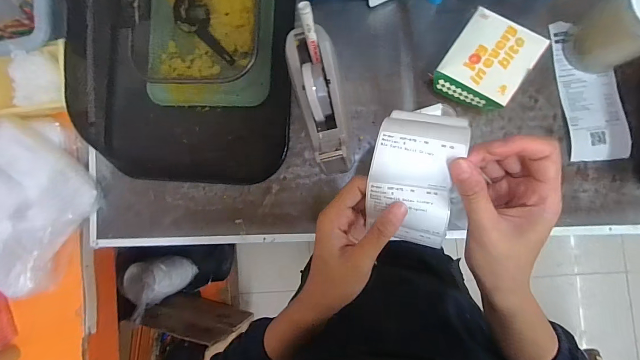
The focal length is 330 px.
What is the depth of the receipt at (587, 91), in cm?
48.7
